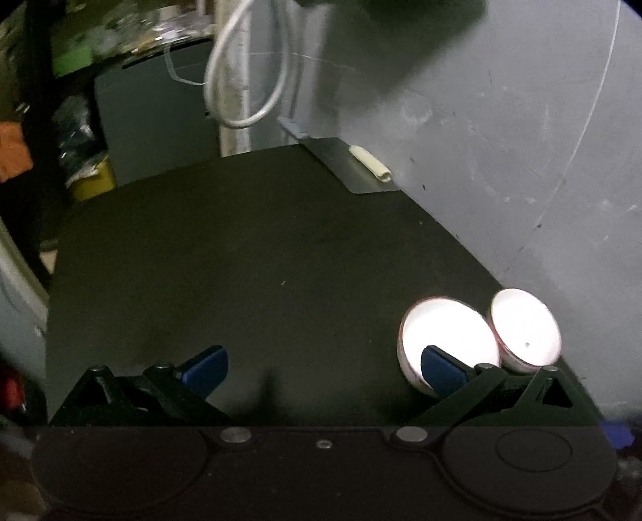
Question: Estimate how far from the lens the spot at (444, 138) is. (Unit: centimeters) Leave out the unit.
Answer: 32.2

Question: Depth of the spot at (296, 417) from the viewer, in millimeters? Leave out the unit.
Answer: 197

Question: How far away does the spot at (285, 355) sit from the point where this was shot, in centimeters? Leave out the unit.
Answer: 23.0

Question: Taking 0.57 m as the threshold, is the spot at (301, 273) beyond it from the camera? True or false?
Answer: False.

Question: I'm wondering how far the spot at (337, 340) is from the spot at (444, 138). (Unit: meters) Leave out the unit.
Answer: 0.272

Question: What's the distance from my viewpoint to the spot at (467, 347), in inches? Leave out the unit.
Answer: 8.7

